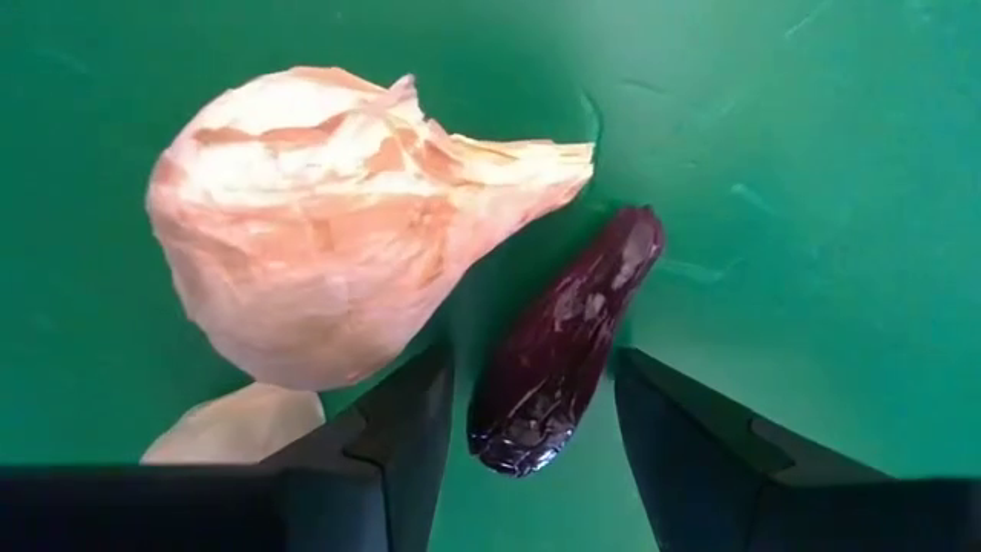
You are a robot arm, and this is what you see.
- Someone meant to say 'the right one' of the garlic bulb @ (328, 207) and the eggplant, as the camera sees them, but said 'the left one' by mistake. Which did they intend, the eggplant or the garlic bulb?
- the eggplant
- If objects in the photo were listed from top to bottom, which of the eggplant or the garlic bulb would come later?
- the eggplant
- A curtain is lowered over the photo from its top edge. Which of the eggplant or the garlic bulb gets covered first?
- the garlic bulb
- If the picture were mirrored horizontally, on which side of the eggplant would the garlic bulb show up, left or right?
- right
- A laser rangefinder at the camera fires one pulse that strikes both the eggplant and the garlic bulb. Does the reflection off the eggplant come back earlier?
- no
